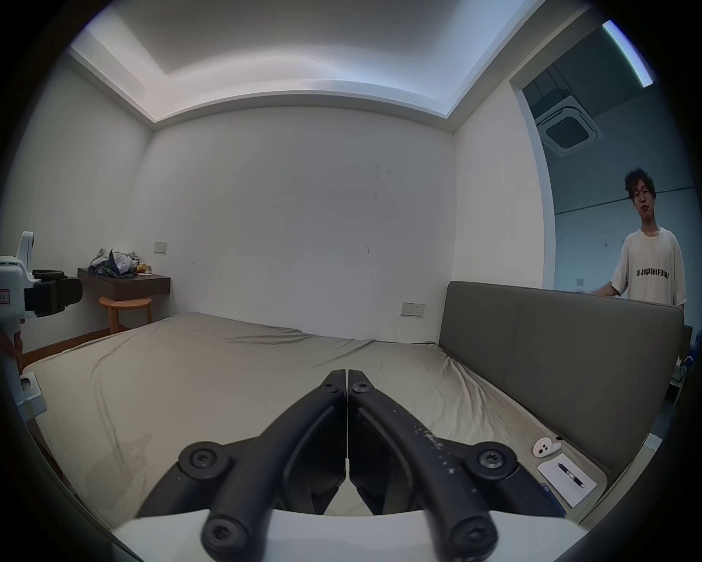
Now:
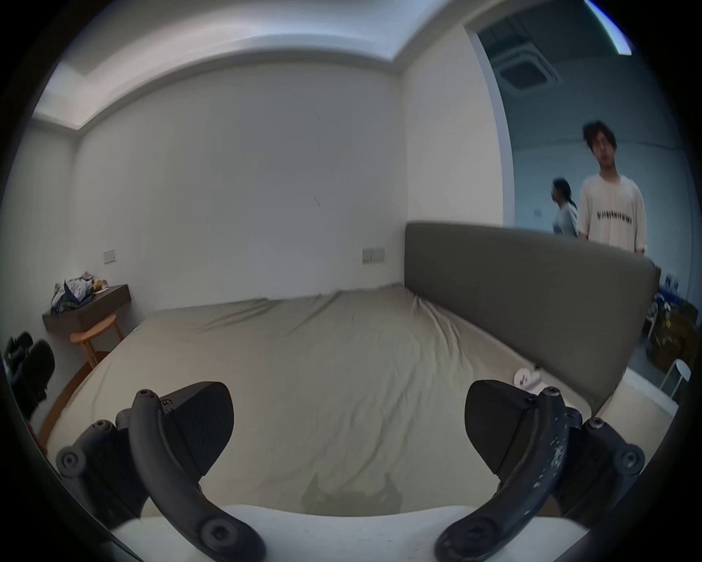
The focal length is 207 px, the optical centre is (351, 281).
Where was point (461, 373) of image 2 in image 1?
[481, 435]
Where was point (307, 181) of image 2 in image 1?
[361, 228]
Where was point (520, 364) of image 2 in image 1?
[542, 434]
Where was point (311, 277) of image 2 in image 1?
[348, 320]
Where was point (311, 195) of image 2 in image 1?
[362, 242]
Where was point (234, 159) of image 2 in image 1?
[297, 194]
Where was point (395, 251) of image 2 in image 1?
[434, 309]
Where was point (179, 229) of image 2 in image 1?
[233, 245]
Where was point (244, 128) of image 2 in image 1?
[310, 167]
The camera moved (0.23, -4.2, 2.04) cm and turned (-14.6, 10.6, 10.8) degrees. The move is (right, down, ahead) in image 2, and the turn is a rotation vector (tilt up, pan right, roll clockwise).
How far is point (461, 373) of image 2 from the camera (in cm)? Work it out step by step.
In image 1: (481, 435)
Lens distortion: too large to triangulate
Depth ≈ 62.6 cm
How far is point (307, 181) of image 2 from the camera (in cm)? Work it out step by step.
In image 1: (361, 228)
Lens distortion: too large to triangulate
Depth ≈ 125.8 cm
